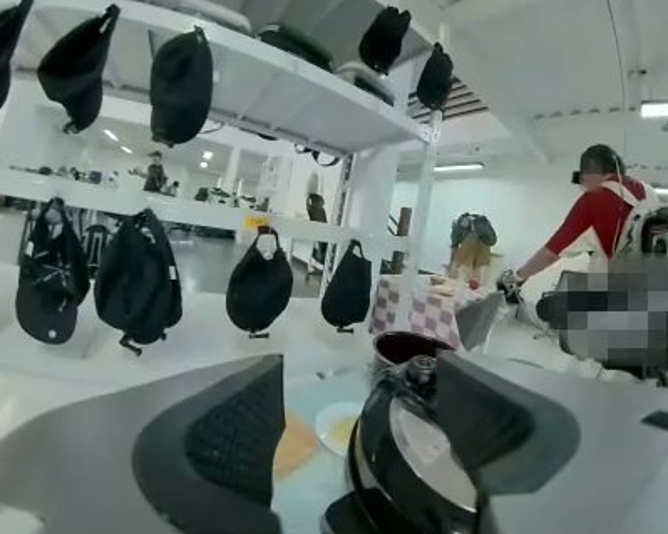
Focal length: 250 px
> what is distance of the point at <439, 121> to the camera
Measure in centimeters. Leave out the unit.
82.9
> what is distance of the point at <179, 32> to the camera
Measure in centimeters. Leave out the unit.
38.6
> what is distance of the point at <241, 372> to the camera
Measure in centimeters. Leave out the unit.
7.7
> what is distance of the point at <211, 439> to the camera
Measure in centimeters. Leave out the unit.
5.8
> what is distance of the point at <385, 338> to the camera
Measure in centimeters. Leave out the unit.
63.9
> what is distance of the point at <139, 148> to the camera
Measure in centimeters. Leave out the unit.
397.2
